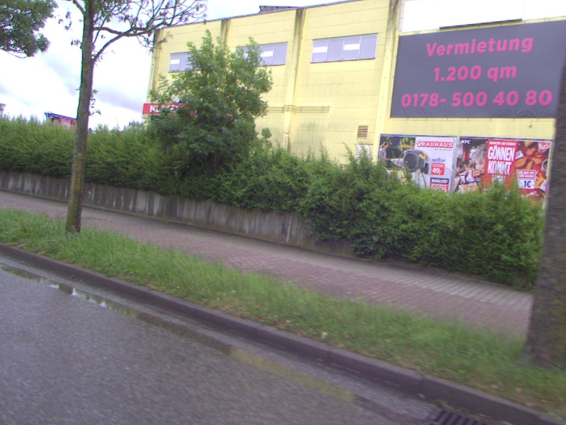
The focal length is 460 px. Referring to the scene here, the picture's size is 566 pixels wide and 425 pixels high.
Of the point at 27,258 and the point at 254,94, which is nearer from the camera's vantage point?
the point at 27,258

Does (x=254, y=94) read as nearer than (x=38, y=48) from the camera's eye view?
Yes

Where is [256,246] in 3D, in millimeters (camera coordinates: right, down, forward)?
(-674, 866, 12203)

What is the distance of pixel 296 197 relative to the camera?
524 inches

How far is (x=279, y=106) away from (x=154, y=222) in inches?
534

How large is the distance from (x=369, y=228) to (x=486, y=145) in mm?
9362

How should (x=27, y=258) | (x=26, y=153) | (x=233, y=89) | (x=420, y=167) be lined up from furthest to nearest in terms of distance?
(x=26, y=153)
(x=420, y=167)
(x=233, y=89)
(x=27, y=258)

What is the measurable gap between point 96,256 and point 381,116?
1743cm

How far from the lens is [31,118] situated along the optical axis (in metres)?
23.7

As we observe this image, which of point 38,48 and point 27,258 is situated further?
point 38,48

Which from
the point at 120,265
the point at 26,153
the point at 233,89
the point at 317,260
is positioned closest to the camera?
the point at 120,265

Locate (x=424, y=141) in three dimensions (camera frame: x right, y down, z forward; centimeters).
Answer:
(622, -302, 1956)

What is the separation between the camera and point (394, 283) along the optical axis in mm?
8806

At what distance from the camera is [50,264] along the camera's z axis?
803 cm

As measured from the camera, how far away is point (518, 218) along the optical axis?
9.70 metres

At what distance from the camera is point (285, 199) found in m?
13.4

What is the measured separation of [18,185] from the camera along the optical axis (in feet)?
76.6

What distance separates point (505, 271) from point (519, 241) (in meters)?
0.70

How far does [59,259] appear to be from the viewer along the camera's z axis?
8.24m

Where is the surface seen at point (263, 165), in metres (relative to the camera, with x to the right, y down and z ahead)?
(-0.57, -1.37, 14.22)

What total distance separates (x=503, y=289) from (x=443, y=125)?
13.4m

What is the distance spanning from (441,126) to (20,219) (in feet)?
56.8

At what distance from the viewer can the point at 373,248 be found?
1134 centimetres
